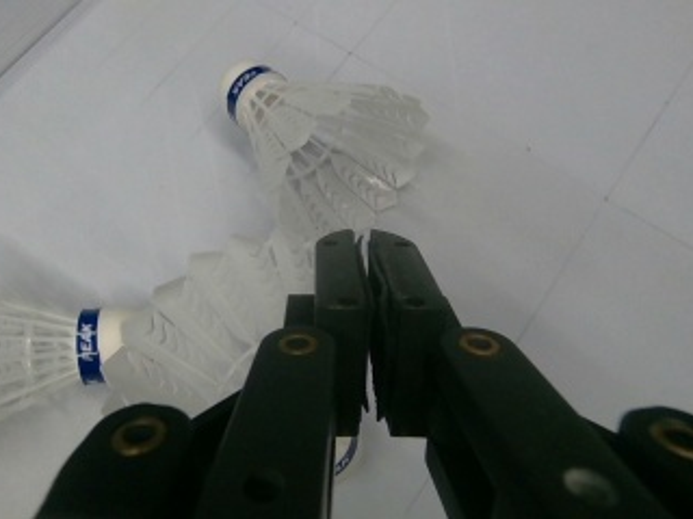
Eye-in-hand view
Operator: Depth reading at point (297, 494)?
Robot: about 2 inches
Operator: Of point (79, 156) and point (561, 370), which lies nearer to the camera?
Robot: point (561, 370)
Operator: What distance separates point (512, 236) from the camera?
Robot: about 7 inches
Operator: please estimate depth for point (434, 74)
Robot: about 8 inches
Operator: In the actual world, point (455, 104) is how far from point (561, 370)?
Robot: about 4 inches
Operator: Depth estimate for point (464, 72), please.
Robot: about 8 inches
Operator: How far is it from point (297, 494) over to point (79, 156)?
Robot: about 8 inches
